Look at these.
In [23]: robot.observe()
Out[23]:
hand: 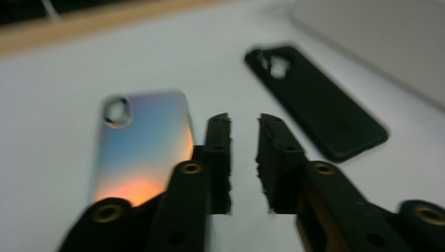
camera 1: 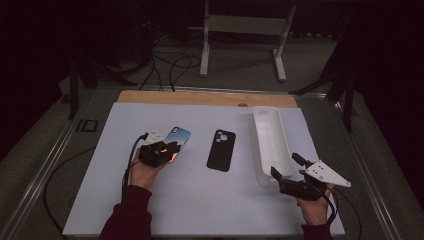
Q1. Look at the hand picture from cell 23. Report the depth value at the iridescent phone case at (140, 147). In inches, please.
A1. 7.0

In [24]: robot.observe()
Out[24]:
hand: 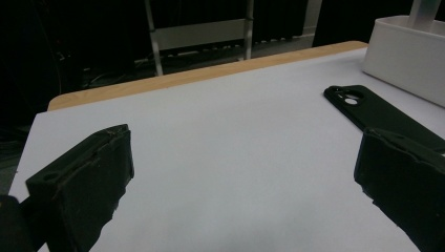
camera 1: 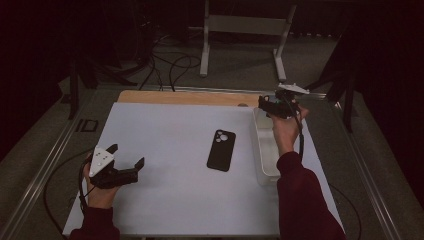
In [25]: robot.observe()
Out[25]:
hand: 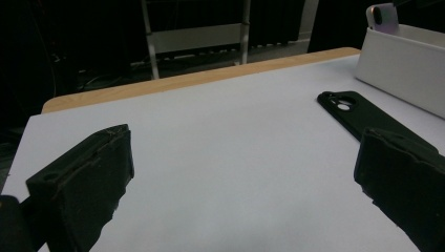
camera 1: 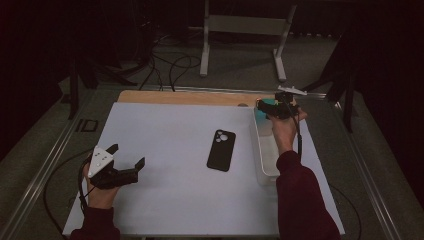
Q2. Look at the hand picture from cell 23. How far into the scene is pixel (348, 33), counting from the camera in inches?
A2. 11.6

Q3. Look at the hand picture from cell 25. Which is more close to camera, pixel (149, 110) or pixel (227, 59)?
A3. pixel (149, 110)

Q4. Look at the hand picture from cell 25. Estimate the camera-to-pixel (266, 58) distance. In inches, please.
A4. 89.5

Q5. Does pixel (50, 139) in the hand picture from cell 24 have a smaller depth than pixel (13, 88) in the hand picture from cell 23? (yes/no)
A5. no

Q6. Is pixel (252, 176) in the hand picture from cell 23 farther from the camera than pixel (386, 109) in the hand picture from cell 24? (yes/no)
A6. no

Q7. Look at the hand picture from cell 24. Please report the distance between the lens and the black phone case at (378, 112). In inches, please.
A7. 12.7

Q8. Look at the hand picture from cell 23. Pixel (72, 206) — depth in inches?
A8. 6.0

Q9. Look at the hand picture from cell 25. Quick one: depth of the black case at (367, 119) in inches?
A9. 12.9

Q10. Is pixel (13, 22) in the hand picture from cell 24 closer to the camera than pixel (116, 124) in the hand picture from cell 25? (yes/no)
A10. no

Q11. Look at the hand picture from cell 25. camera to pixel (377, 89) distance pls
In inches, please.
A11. 16.6

